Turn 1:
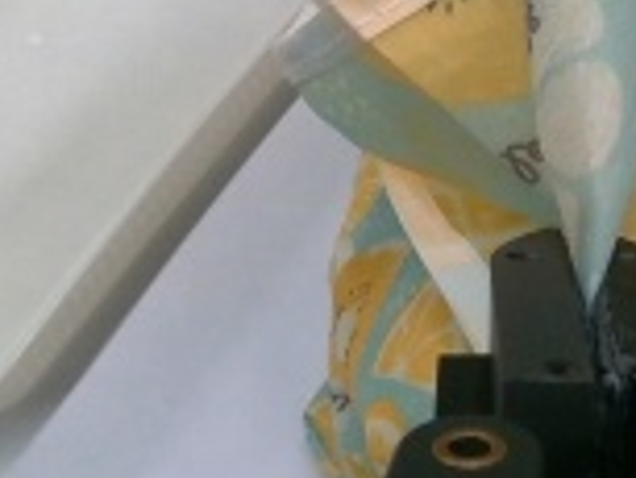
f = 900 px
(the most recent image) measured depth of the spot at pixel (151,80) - 16.8 inches
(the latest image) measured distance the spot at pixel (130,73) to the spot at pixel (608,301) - 14.3 inches
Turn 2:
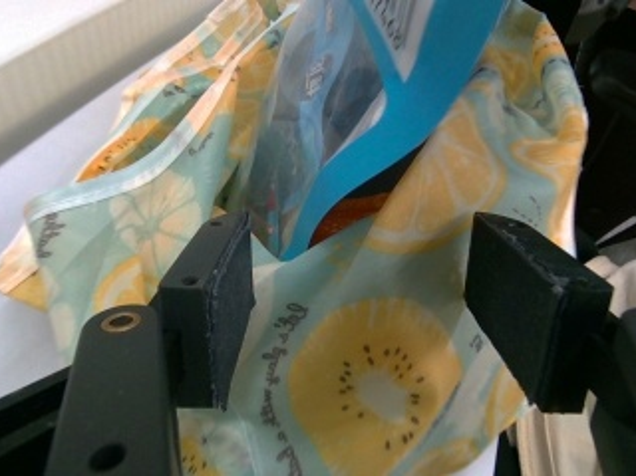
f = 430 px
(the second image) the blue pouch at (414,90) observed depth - 3.1 inches
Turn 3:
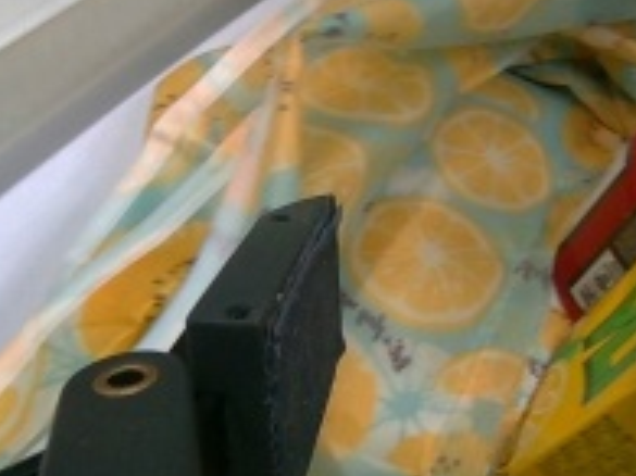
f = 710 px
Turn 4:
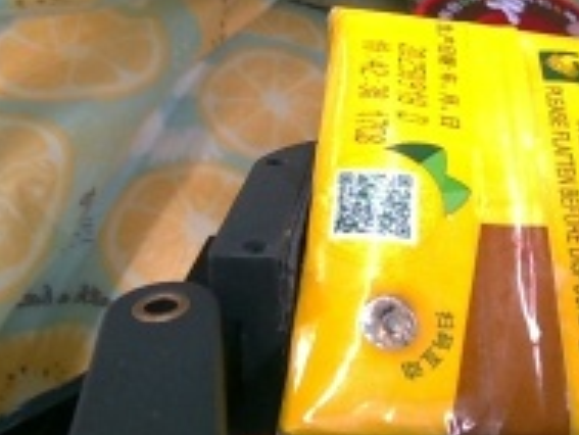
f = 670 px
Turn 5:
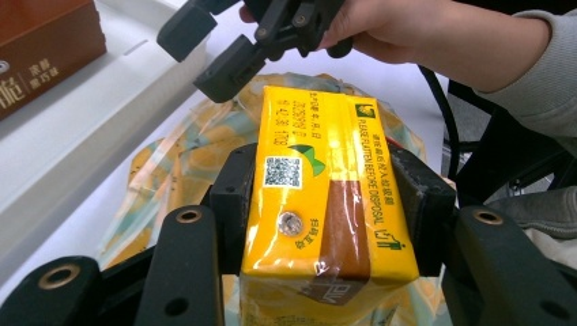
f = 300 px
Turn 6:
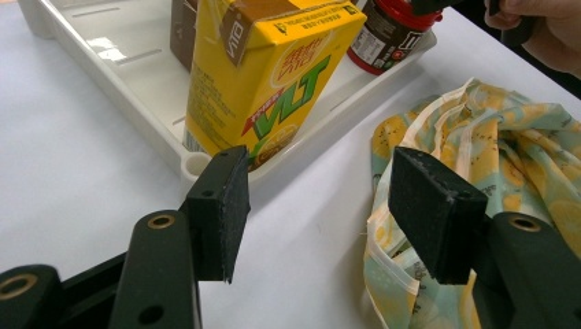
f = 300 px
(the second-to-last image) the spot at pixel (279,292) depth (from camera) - 3.0 inches
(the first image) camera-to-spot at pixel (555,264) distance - 4.3 inches
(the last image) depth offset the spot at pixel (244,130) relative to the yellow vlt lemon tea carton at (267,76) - 1.0 inches
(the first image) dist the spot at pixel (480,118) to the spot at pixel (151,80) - 12.6 inches
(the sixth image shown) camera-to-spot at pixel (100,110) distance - 7.3 inches
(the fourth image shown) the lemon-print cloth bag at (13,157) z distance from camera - 6.0 inches
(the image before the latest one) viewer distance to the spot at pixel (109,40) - 11.9 inches
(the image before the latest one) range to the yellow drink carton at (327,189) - 3.2 inches
